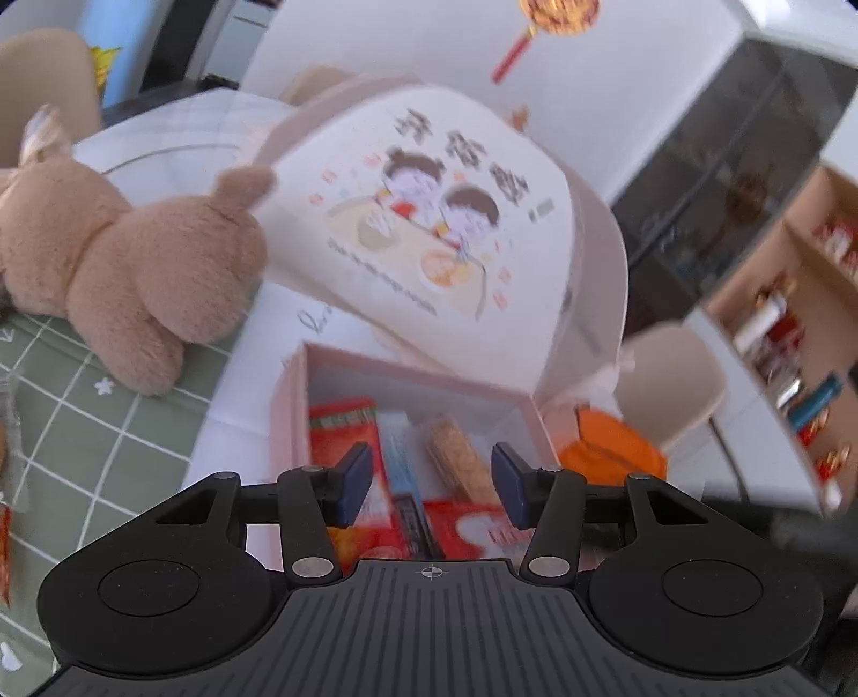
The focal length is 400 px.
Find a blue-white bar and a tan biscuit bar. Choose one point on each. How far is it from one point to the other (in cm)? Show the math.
Blue-white bar: pixel (400, 456), depth ~ 25.5 cm
Tan biscuit bar: pixel (461, 461), depth ~ 27.3 cm
Gap in the image plane ~ 4.2 cm
Depth gap = 27.3 - 25.5 = 1.8 cm
Total distance = sqrt(gap in the image plane**2 + depth gap**2) = sqrt(4.2**2 + 1.8**2) = 4.6 cm
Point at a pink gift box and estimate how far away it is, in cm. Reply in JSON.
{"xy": [290, 408], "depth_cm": 21.1}
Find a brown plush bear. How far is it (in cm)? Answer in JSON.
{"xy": [124, 268], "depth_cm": 17.1}
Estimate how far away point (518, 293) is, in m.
0.364
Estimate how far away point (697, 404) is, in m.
0.963
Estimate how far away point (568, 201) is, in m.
0.381
